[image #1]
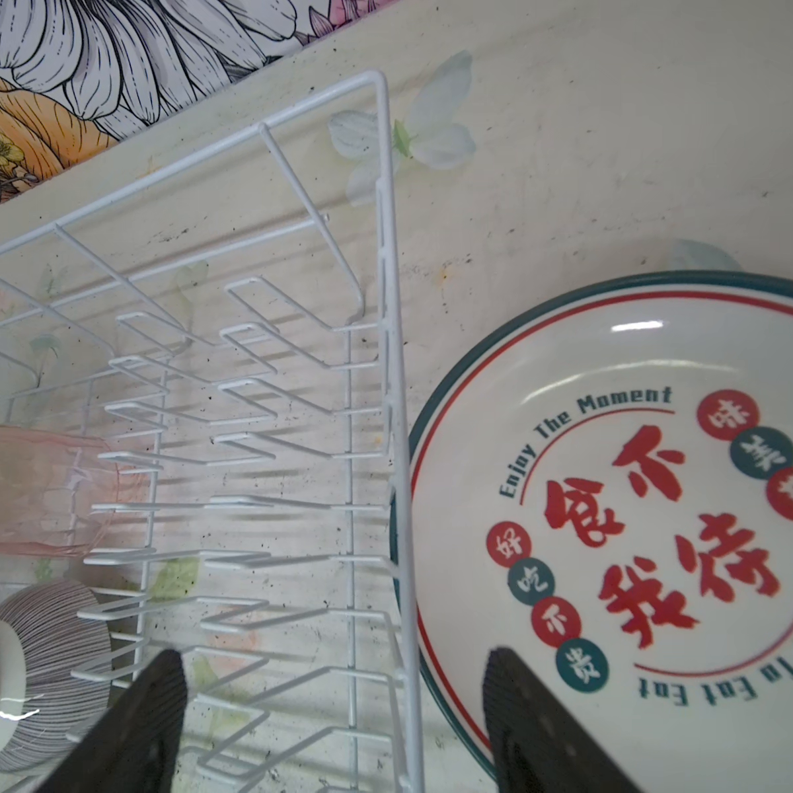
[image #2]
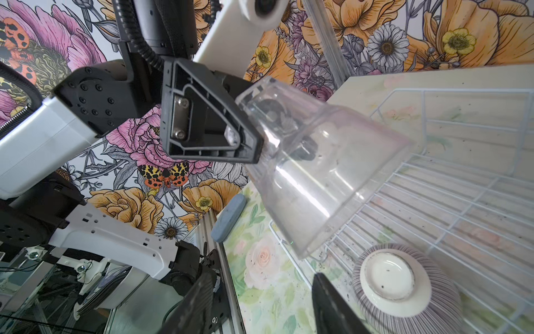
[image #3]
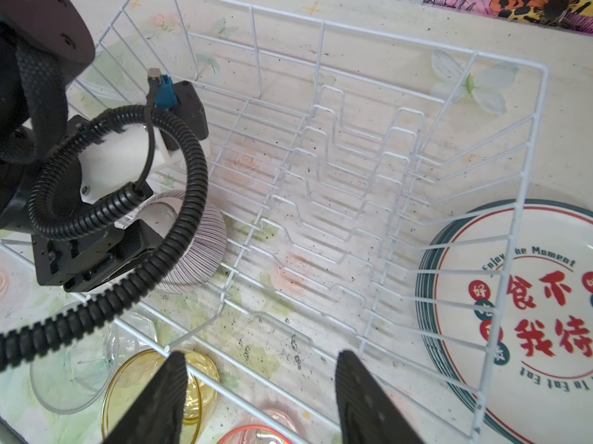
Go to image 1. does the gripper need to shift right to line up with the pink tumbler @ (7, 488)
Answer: Nope.
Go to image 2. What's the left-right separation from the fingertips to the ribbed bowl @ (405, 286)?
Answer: Right by 155 mm.
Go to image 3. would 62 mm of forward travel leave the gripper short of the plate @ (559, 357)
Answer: Yep.
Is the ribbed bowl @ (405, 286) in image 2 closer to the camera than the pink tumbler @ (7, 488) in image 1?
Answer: Yep.
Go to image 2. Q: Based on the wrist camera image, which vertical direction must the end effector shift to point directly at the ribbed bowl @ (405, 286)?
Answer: Down.
